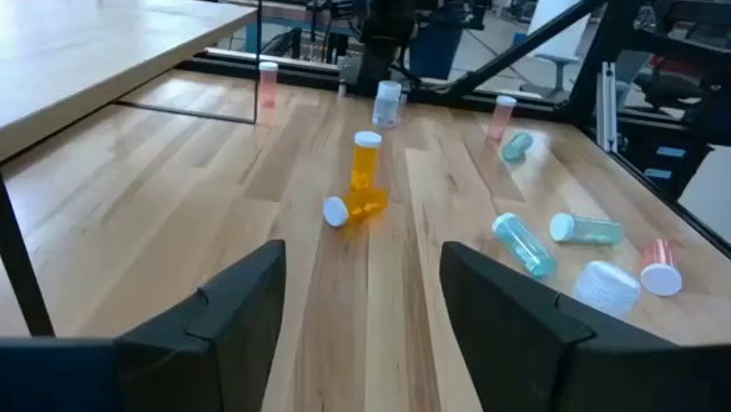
The gripper lines up with the white cap seen at 660,276 by moving to the right.
best vertical move in the frame to get away from the white cap seen at 660,276: up
Moving the white cap seen at 660,276 over to the orange bottle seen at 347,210 requires a horizontal shift in the frame to the left.
Vertical direction in the photo, the white cap seen at 660,276 to the orange bottle: up.
